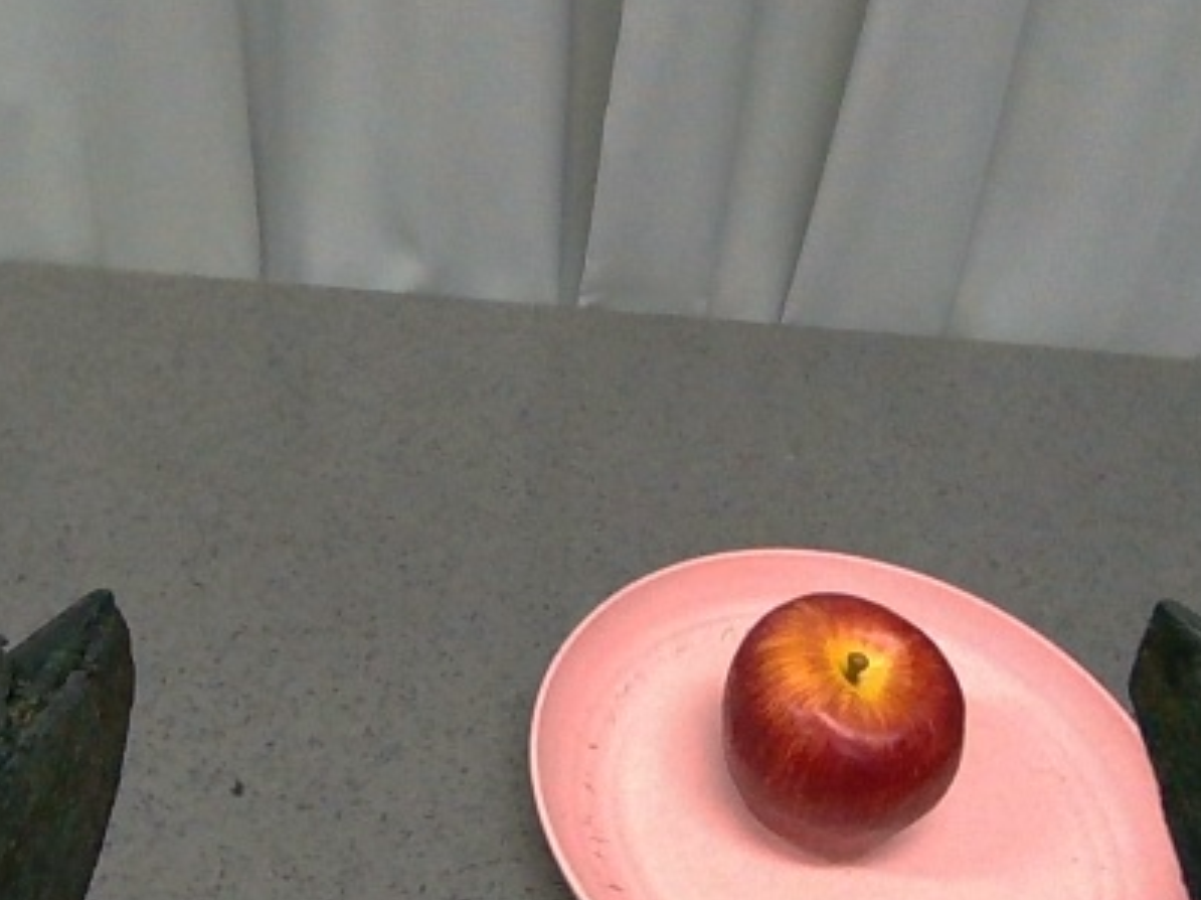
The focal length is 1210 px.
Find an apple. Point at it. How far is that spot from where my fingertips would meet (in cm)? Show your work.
Where the fingertips would meet: at (633, 635), depth ≈ 10.2 cm
Apple: at (837, 699), depth ≈ 38.2 cm
Ahead = object depth - fingertip depth = 38.2 - 10.2 = 28.0 cm
Right of the fingertips ≈ 9.3 cm
Down from the fingertips ≈ 7.1 cm
Total distance = √(ahead² + right² + down²) = √(28.0² + 9.3² + 7.1²) = 30.3 cm
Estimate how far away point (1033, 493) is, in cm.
61.0
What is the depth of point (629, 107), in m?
0.670
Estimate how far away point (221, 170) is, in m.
0.722
